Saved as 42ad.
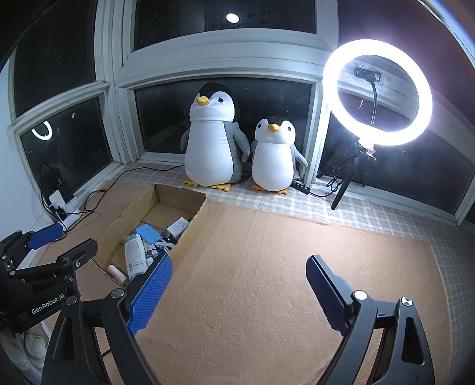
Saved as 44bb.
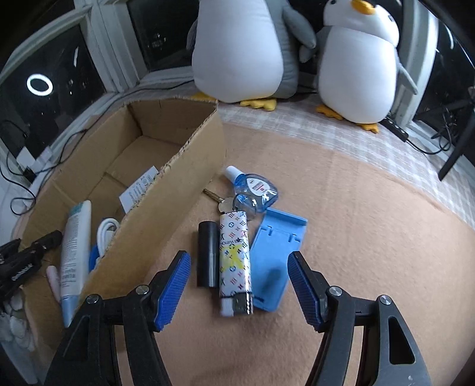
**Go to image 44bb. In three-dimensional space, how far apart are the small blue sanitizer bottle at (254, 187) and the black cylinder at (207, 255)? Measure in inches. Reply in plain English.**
It comes to 2.7 in.

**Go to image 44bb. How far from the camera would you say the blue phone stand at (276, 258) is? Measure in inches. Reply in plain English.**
That's 5.3 in.

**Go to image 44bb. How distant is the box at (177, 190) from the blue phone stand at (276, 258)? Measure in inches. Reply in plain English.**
Straight line: 3.5 in.

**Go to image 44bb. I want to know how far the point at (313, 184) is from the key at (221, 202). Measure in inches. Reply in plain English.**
Best guess: 3.6 in.

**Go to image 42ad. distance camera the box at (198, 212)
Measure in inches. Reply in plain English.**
14.5 in.

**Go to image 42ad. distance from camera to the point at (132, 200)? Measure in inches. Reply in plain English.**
That's 19.6 in.

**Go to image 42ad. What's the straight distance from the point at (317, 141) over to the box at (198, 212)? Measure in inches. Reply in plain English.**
14.6 in or so.

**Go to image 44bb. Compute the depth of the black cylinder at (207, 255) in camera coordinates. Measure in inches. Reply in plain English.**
I'd estimate 5.1 in.

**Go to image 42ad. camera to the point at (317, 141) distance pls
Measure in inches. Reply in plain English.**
18.0 in from the camera.

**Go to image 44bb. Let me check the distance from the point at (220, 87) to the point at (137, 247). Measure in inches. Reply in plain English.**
I'd say 9.6 in.

